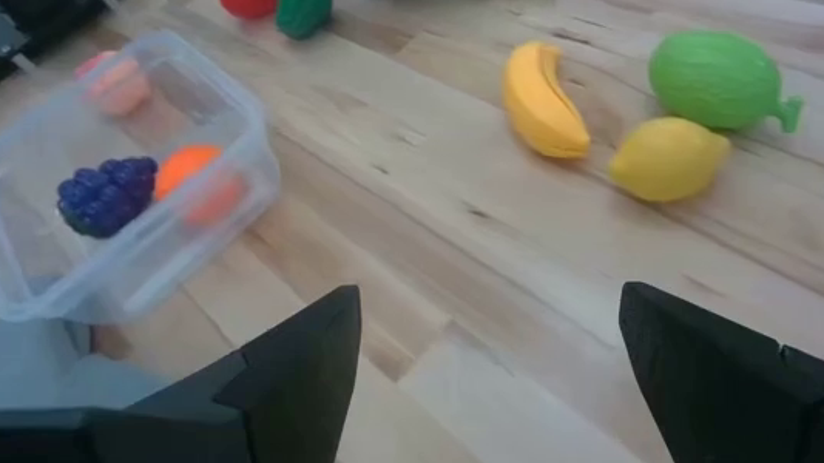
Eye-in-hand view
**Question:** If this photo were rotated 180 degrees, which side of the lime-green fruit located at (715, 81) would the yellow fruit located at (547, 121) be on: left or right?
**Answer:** right

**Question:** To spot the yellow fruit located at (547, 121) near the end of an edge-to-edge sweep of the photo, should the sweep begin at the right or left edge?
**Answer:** left

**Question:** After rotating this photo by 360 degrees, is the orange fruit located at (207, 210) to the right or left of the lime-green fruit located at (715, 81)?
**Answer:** left

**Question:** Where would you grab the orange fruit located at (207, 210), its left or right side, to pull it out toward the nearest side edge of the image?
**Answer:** left

